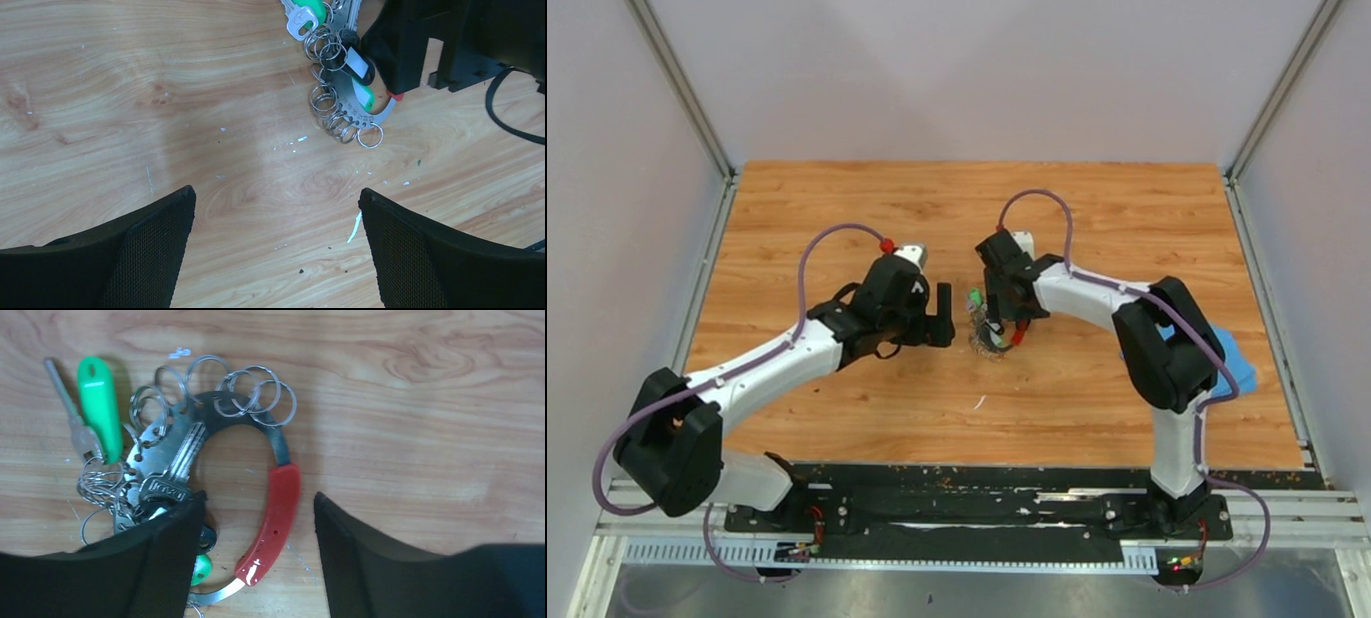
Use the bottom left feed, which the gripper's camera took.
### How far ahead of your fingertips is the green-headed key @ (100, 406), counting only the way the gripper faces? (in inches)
0.7in

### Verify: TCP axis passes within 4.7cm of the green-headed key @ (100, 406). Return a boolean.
false

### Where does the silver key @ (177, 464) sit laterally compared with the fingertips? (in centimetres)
3.9cm to the left

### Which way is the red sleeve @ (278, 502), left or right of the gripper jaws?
right

